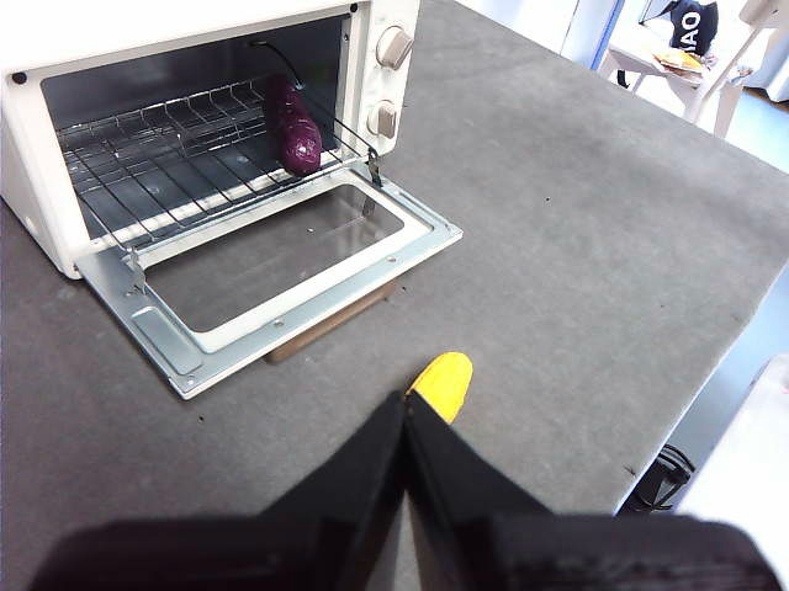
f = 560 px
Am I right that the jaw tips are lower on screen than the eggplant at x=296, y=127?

yes

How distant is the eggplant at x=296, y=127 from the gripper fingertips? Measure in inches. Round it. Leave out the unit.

16

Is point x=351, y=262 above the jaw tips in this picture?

yes

